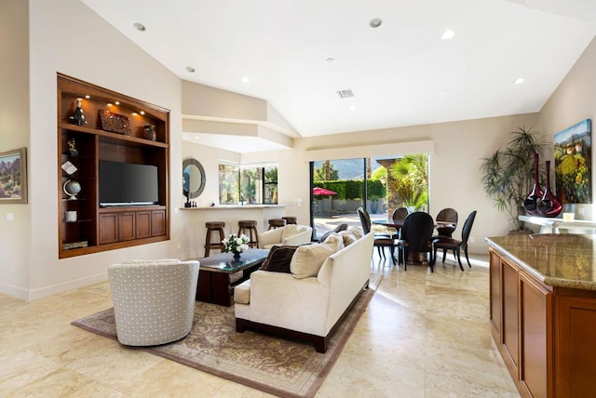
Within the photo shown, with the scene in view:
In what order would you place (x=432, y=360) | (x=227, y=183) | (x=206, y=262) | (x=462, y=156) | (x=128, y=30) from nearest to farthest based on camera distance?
(x=432, y=360) → (x=206, y=262) → (x=128, y=30) → (x=462, y=156) → (x=227, y=183)

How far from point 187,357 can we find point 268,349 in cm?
66

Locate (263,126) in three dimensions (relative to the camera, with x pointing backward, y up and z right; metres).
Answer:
(-6.50, 1.71, -0.82)

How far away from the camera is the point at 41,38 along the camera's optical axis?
364 cm

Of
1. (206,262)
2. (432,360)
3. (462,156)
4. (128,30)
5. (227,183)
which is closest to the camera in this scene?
(432,360)

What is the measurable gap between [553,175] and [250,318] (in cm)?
620

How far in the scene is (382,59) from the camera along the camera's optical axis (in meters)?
4.55

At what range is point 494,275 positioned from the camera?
241cm

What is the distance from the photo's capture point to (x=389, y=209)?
7.19m

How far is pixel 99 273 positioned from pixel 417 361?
4603 mm

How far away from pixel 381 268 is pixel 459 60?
370 cm

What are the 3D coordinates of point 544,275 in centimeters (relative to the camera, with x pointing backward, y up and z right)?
(-132, -36, 117)

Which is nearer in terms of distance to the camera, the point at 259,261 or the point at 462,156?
the point at 259,261

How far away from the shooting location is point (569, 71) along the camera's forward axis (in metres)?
4.52

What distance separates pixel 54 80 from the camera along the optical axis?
379 centimetres

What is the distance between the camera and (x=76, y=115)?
418 centimetres

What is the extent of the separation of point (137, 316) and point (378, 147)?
6.14 meters

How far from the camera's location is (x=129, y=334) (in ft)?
7.80

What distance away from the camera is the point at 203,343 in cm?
248

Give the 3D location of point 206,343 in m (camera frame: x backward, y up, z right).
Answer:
(-2.48, -1.29, -0.82)

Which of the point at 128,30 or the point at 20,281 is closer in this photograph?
the point at 20,281

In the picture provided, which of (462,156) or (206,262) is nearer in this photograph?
(206,262)

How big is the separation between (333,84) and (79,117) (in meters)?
4.27
